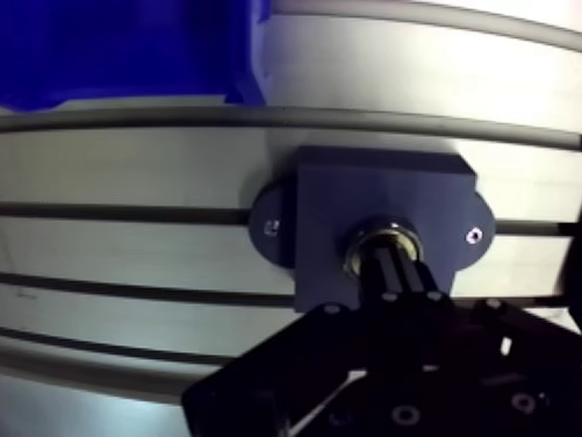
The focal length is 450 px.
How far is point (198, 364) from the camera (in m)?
0.27
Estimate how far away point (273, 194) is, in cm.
19.6
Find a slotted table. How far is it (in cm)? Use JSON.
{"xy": [113, 163], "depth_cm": 19.9}
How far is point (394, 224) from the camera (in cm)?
18.1
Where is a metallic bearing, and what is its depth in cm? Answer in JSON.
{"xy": [386, 241], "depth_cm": 18.1}
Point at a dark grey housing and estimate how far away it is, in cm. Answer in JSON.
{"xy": [322, 198], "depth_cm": 18.1}
